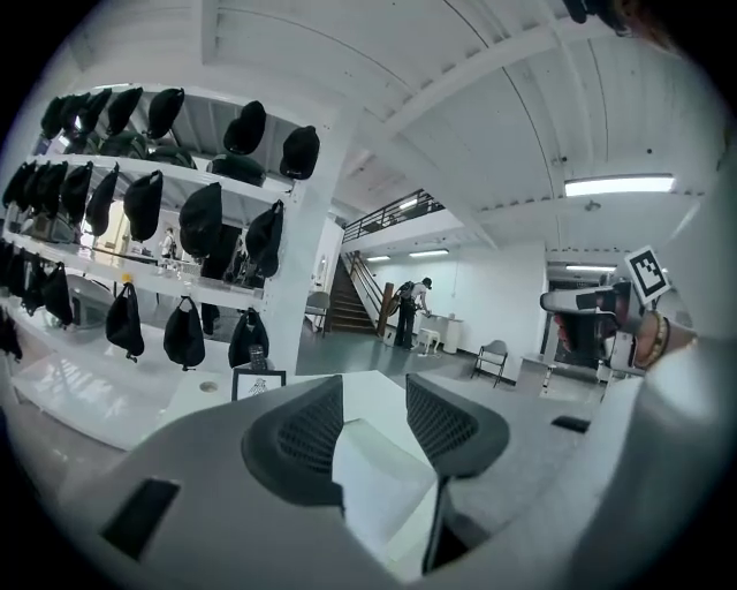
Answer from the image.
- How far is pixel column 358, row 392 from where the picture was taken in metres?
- Around 0.61 meters
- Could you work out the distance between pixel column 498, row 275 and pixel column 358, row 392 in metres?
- Around 3.62 meters
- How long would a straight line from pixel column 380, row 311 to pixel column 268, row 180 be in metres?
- Around 3.17 meters
